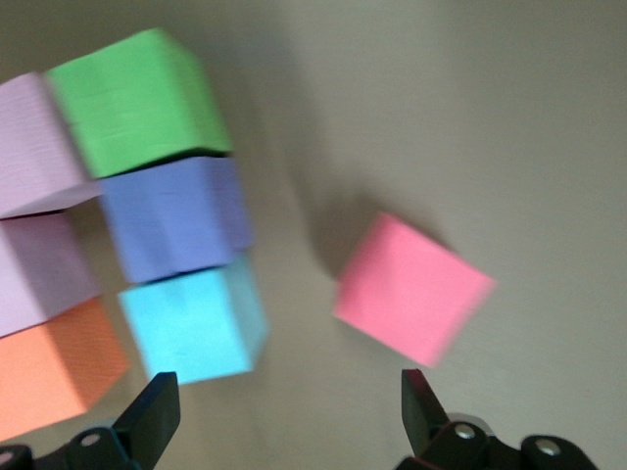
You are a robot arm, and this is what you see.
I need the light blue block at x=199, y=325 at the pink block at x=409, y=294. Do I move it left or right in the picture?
Right.
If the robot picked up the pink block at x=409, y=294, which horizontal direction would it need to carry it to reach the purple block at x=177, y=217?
Left.
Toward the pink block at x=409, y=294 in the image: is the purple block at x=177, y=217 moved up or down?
Down.
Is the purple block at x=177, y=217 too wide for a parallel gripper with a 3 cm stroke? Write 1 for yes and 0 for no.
1
